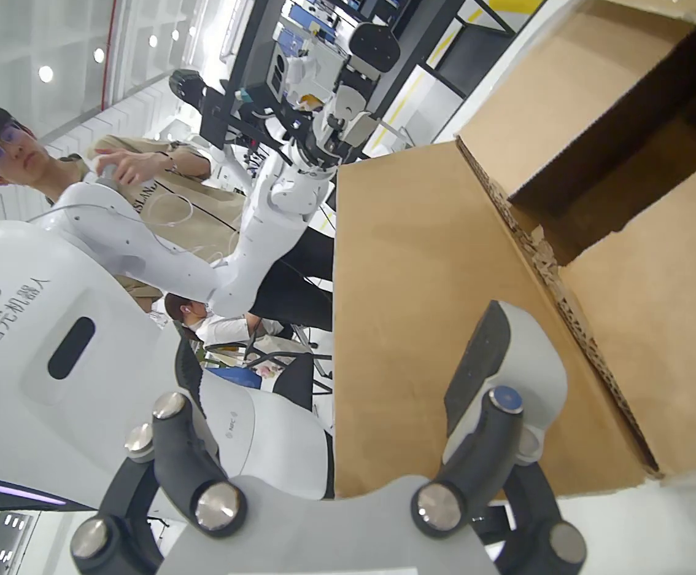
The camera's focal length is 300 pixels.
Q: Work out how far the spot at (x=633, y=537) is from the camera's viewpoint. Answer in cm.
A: 19.5cm, roughly.
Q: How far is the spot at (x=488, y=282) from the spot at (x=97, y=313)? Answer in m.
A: 0.374m
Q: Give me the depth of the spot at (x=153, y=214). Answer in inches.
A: 32.0in, roughly.
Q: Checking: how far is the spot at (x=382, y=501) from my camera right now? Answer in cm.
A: 6.2cm, roughly.
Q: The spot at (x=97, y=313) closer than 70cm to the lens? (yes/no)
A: yes
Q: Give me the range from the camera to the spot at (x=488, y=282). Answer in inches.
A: About 7.3in from the camera.
